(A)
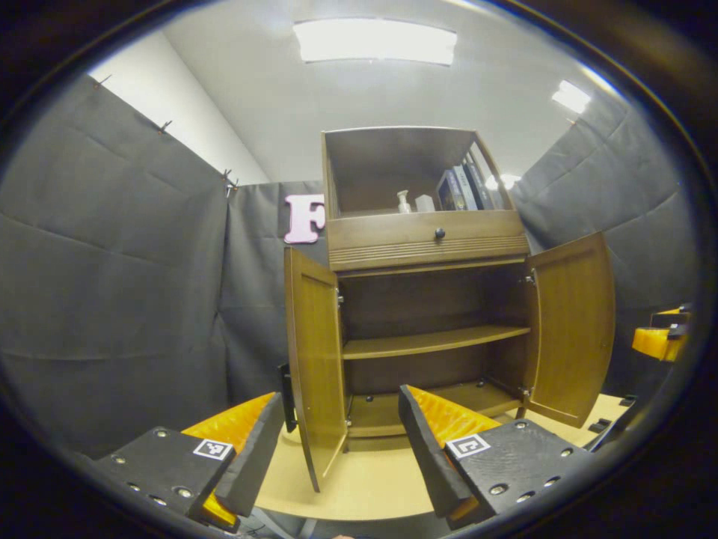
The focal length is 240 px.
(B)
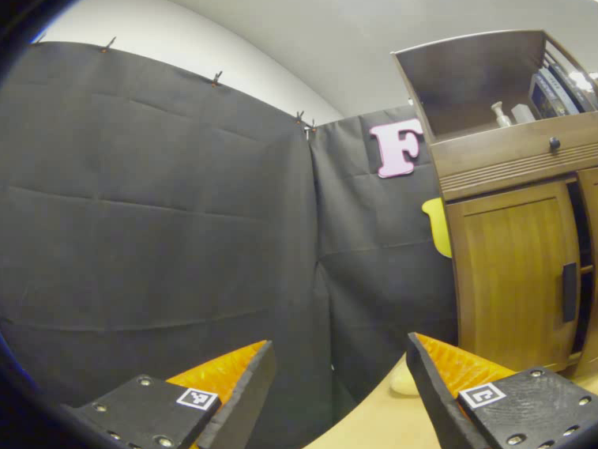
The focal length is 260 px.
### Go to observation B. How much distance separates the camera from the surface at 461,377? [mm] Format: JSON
{"answer_mm": 71}

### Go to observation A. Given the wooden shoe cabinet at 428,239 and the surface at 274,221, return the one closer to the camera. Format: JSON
{"answer": "wooden shoe cabinet at 428,239"}

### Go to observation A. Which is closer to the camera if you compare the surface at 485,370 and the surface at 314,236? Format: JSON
{"answer": "surface at 485,370"}

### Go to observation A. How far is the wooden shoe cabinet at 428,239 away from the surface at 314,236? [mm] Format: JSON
{"answer_mm": 863}

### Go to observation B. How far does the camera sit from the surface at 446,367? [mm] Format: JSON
{"answer_mm": 82}

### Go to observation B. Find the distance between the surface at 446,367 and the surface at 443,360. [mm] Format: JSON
{"answer_mm": 7}

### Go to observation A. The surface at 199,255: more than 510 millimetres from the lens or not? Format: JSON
{"answer": true}

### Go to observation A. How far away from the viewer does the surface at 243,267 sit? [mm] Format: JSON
{"answer_mm": 1213}

